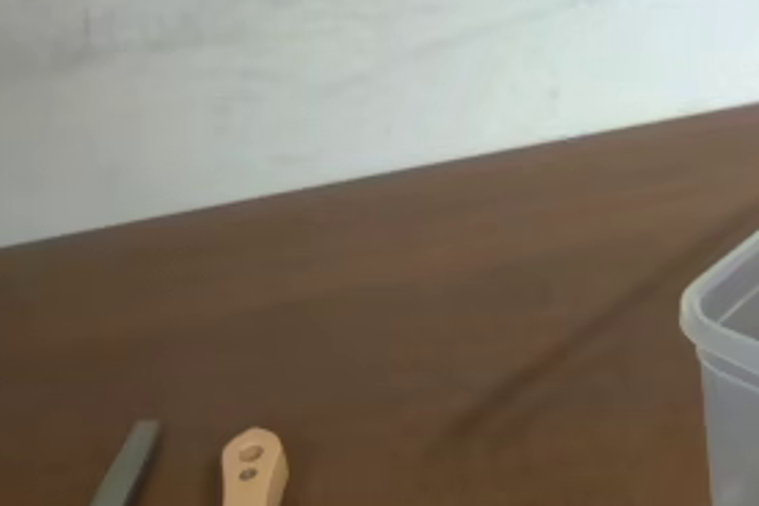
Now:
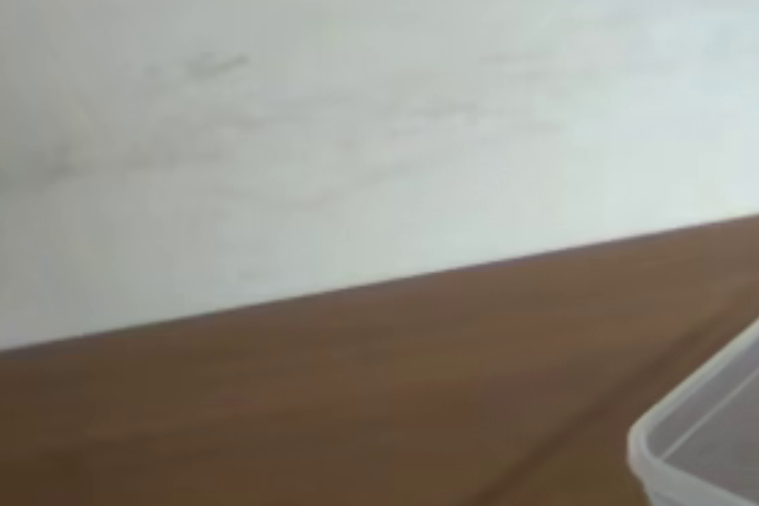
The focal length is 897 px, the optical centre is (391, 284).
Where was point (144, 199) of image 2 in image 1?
[172, 82]
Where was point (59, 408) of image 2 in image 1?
[93, 295]
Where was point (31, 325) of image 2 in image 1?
[63, 215]
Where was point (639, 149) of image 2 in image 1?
[688, 23]
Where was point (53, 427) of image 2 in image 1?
[88, 313]
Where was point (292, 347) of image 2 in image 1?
[327, 233]
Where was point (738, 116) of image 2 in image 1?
out of view
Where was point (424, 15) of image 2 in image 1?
out of view
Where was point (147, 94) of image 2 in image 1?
out of view
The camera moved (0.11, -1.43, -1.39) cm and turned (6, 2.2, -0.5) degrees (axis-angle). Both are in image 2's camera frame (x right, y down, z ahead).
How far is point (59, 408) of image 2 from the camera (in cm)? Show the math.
Same point in image 1: (93, 295)
Lens distortion: small
With the camera's turn undone = (93, 295) rotated by (-6, -2.2, 0.5) degrees = (52, 387)
Disparity in y = 387 - 408 = -21 px
Pixels from centre = 387 - 284 = 103 px
Depth = (focal length * move down - pixels from centre * move ahead) / disparity = (897 * (-1.43) - 103 * (-1.39)) / (-21) = (-1282.71 - (-143.17)) / (-21) = -1139.54 / (-21) = 54.3 cm
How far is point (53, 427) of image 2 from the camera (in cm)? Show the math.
Same point in image 1: (88, 313)
Lens distortion: small
With the camera's turn undone = (88, 313) rotated by (-6, -2.2, 0.5) degrees = (46, 406)
Disparity in y = 406 - 427 = -21 px
Pixels from centre = 406 - 284 = 122 px
Depth = (focal length * move down - pixels from centre * move ahead) / disparity = (897 * (-1.43) - 122 * (-1.39)) / (-21) = (-1282.71 - (-169.58)) / (-21) = -1113.13 / (-21) = 53.0 cm
